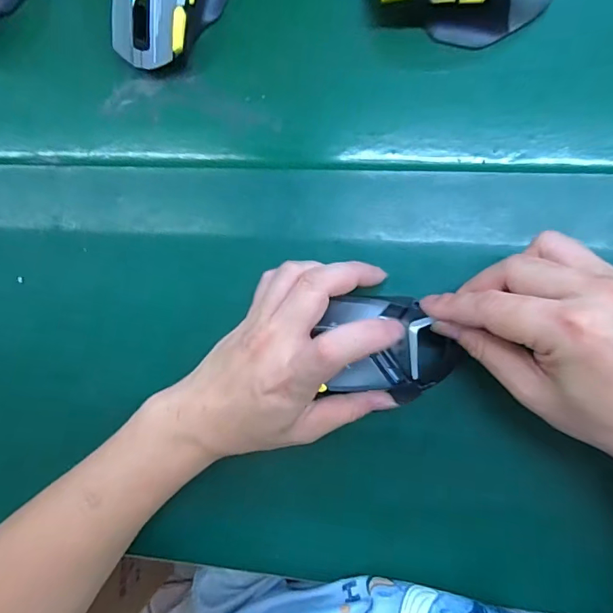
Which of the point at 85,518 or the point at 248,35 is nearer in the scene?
the point at 85,518

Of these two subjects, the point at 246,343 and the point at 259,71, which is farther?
the point at 259,71

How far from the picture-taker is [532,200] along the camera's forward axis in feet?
0.966

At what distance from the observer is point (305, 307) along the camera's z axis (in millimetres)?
261

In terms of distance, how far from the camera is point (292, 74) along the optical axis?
338mm

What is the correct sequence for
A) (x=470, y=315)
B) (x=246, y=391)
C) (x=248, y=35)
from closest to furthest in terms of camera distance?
(x=470, y=315) → (x=246, y=391) → (x=248, y=35)

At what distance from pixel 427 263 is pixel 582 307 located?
116 millimetres

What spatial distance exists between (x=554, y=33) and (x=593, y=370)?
23.7cm

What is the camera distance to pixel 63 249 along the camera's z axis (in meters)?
0.346

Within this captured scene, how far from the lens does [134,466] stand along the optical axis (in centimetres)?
27.8

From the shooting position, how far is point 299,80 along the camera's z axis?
33.8 centimetres

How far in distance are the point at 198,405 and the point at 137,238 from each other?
13.8cm

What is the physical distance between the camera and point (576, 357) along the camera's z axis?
8.14 inches

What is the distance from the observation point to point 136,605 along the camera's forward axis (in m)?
0.885

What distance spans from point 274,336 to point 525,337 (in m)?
0.136

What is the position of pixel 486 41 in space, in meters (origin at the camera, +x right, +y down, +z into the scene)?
(0.124, -0.181, 0.307)

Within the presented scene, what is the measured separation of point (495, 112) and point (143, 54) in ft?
0.825

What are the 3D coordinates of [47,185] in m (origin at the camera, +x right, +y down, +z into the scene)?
(-0.194, -0.090, 0.341)

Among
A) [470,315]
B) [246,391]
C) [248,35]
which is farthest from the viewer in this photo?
[248,35]

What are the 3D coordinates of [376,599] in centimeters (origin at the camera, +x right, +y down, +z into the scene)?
(4.6, 19.5, 28.9)

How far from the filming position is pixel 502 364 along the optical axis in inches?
9.77

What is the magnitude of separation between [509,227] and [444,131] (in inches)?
3.24

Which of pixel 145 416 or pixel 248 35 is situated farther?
pixel 248 35
